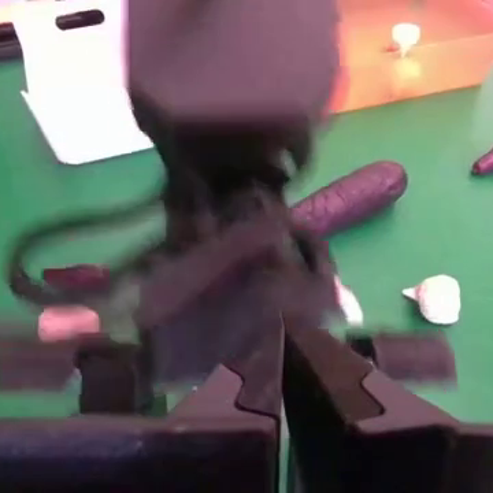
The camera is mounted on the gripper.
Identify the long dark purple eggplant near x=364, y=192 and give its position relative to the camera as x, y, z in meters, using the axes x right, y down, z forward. 0.100, -0.046, 0.370
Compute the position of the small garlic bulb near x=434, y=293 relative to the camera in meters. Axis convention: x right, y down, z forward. 0.138, 0.033, 0.320
